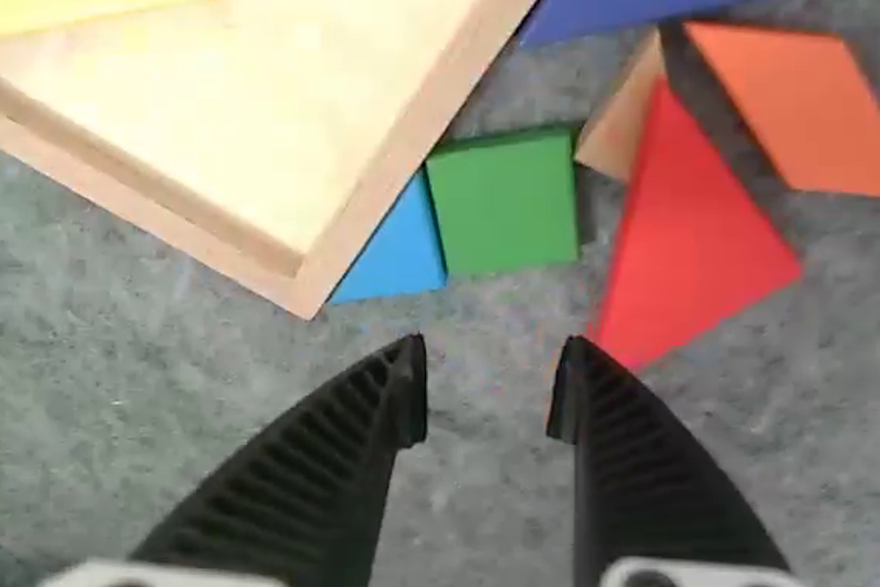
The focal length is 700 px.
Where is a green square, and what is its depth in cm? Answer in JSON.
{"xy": [508, 203], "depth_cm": 17.7}
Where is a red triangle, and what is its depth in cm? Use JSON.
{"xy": [676, 238], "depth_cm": 17.6}
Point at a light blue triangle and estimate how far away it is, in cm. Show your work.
Pixel: (392, 255)
Opposite edges: (374, 233), (445, 282)
Span in the image = sqrt((445 - 374)**2 + (282 - 233)**2) = 86 px
Actual span ~ 2.3 cm
Depth = focal length * actual span / span in the image = 700 * 2.3 / 86 = 18.7 cm
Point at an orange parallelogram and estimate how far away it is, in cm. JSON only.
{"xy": [803, 110], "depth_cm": 16.1}
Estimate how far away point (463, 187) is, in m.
0.175
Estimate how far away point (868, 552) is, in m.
0.242
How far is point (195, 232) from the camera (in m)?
0.184
